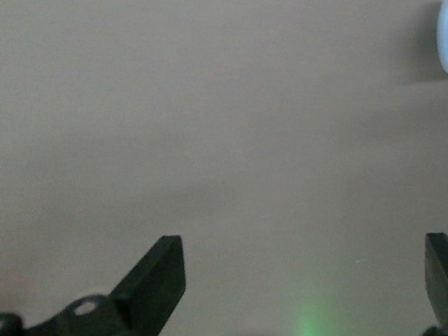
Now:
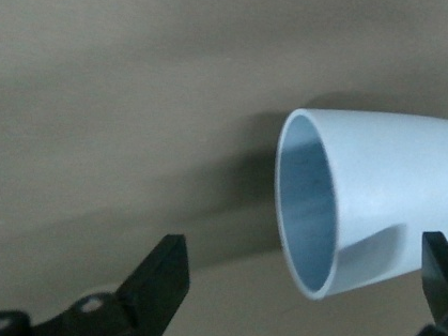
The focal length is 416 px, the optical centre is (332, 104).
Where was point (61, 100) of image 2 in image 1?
out of view
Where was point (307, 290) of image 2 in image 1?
out of view
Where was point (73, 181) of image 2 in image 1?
[351, 35]
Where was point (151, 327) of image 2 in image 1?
on the gripper
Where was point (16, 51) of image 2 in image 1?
out of view
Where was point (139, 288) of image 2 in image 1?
on the gripper
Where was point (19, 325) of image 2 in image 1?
on the gripper
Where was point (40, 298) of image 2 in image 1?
[333, 93]
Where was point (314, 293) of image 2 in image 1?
out of view
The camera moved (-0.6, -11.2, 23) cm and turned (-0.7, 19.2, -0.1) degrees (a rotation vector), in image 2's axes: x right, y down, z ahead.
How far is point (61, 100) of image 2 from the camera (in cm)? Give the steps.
In image 1: out of view, so can't triangulate
Estimated depth ≈ 17.2 cm
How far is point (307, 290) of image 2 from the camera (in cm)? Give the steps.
In image 1: out of view, so can't triangulate
Estimated depth ≈ 16.6 cm
